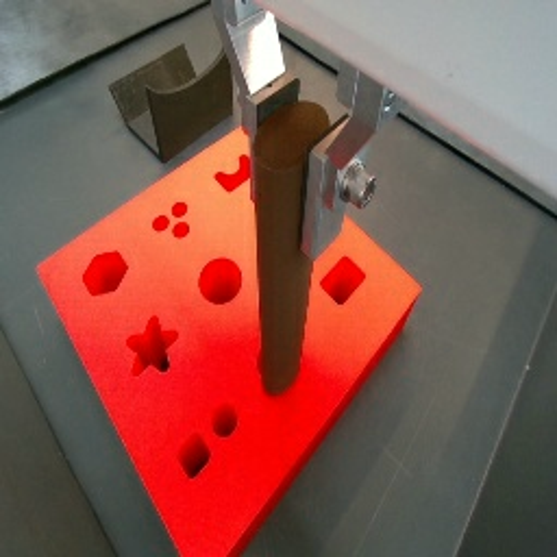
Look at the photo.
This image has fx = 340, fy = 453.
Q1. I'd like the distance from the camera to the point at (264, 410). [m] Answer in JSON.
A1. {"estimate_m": 0.229}

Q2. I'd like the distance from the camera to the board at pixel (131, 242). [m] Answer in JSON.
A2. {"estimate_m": 0.290}

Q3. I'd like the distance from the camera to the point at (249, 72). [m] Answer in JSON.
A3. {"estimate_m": 0.115}

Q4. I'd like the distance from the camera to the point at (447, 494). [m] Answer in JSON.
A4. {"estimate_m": 0.255}

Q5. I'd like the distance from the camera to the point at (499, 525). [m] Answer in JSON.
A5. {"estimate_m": 0.232}

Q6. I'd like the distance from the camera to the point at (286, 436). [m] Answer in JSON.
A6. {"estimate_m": 0.222}

